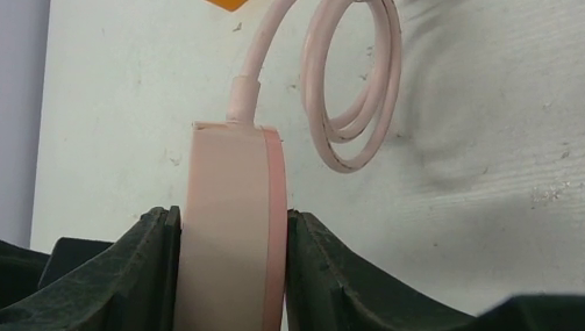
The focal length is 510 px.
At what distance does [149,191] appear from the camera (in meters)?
0.486

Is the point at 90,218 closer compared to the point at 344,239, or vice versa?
the point at 344,239

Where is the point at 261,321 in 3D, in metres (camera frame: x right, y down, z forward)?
(-0.008, 0.039, 0.127)

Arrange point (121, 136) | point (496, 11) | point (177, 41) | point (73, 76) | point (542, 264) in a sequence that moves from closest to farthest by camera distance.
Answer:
point (542, 264), point (496, 11), point (177, 41), point (121, 136), point (73, 76)

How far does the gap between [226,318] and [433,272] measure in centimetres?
18.0

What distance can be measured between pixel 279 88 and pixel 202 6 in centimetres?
14.6

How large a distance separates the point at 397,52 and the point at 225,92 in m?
0.189

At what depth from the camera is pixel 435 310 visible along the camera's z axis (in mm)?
76

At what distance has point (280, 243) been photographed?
130 mm

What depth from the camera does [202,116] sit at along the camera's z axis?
0.442 m

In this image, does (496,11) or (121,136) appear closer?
(496,11)

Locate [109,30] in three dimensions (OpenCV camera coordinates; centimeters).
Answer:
(-22.5, -16.6, 59.9)

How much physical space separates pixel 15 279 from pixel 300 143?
0.211 metres

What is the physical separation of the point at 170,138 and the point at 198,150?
345 mm

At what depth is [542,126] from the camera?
0.253 meters

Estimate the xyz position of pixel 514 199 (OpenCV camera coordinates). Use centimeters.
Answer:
(10.7, 1.6, 25.7)

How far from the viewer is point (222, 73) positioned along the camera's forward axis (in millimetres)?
431

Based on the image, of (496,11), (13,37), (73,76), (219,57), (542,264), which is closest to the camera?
(542,264)

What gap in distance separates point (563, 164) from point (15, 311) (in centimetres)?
24.0

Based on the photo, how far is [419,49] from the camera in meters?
0.304

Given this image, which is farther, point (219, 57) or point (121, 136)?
point (121, 136)

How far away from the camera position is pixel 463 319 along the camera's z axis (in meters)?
0.069

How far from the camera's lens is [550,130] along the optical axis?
0.250 m
